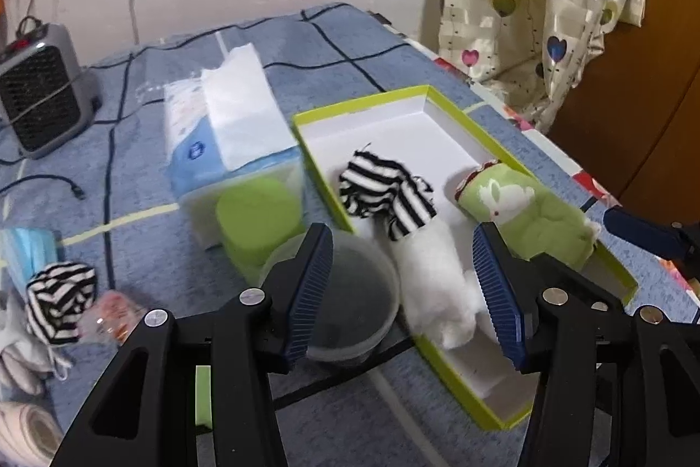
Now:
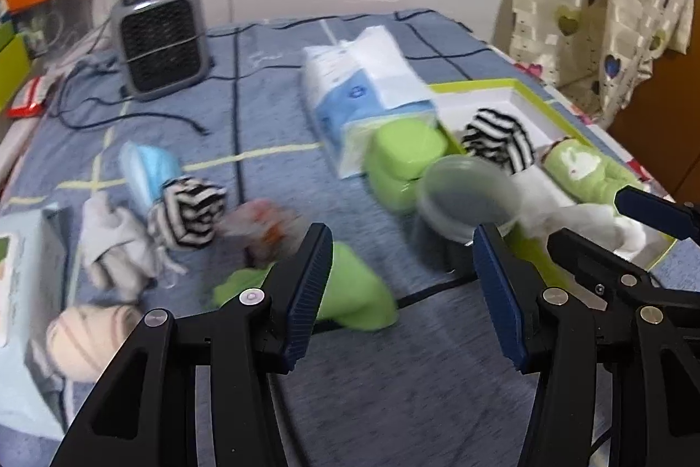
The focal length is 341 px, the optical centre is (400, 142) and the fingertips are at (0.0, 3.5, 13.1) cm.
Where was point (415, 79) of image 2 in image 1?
[278, 117]
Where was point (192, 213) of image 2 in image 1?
[56, 311]
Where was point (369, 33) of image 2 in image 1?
[234, 57]
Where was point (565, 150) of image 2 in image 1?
[486, 184]
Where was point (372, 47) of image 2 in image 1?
[232, 77]
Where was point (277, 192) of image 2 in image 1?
[142, 270]
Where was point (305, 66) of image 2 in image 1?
[165, 108]
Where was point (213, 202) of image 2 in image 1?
[78, 292]
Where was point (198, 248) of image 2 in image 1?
[74, 342]
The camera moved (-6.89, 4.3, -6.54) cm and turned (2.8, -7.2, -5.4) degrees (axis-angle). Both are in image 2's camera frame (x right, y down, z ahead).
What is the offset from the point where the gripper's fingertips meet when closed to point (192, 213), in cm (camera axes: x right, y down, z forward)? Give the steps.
Same point in image 1: (56, 311)
Lens distortion: too large to triangulate
Estimated depth ≈ 19.1 cm
Right of the camera ≈ -13.7 cm
Down from the camera ≈ 4.7 cm
From the fingertips = (right, down, depth) − fingertips = (-13.7, 4.7, 19.1) − (0.0, 3.5, 13.1) = (-13.7, 1.2, 6.0) cm
Would the fingertips close on that exact spot? no
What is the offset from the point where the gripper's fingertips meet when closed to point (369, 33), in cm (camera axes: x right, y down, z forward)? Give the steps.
Same point in image 1: (234, 57)
Lens distortion: too large to triangulate
Estimated depth ≈ 33.5 cm
Right of the camera ≈ -3.1 cm
Down from the camera ≈ -11.1 cm
From the fingertips = (right, down, depth) − fingertips = (-3.1, -11.1, 33.5) − (0.0, 3.5, 13.1) = (-3.1, -14.6, 20.4) cm
Would the fingertips close on that exact spot? no
